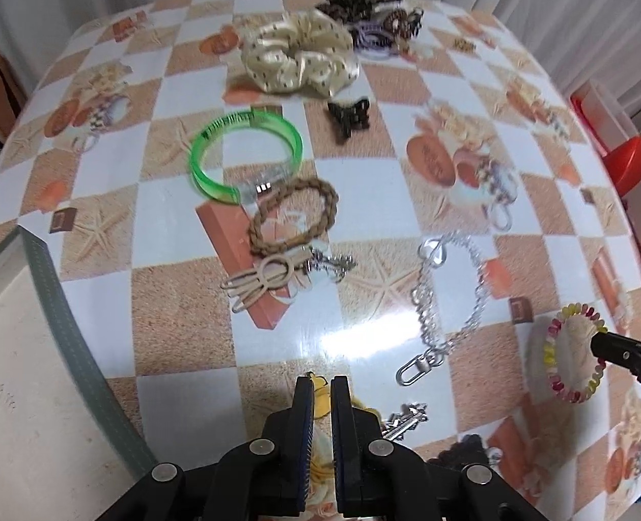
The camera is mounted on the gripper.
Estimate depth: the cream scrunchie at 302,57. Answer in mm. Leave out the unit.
216
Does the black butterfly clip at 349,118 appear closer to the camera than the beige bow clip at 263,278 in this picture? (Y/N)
N
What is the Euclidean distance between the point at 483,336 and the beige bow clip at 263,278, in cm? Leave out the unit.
15.0
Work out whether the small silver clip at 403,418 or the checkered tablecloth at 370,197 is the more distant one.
checkered tablecloth
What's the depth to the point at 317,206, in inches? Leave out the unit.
8.1
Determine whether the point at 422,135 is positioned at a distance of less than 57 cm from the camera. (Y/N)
Y
